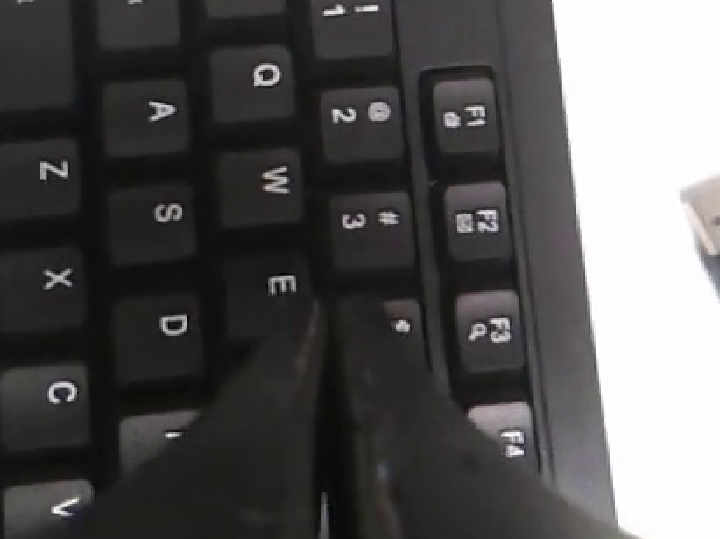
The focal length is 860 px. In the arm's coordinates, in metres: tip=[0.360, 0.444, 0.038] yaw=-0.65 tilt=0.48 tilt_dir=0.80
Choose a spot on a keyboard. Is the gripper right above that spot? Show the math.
Keyboard: at (107, 119)
Where the gripper would land: (314, 378)
Gap right in the image ≈ -0.037 m
Gap up in the image ≈ 0.044 m
Image right, in the arm's axes = (cos(yaw), sin(yaw)) = (cos(-0.65), sin(-0.65)) = (0.796, -0.605)
Image up, in the arm's axes = (-sin(yaw), cos(yaw)) = (0.605, 0.796)
Move = gap right × image right + gap up × image up = -0.037 × (0.796, -0.605) + 0.044 × (0.605, 0.796) = (-0.003, 0.057) m
New position = tip + move = (0.360, 0.444) + (-0.003, 0.057) = (0.357, 0.501) m
Length of the move = √((-0.003)² + 0.057²) = 0.057 m
Lined up (within 0.02 m)? 0.057 ≥ 0.02, so no
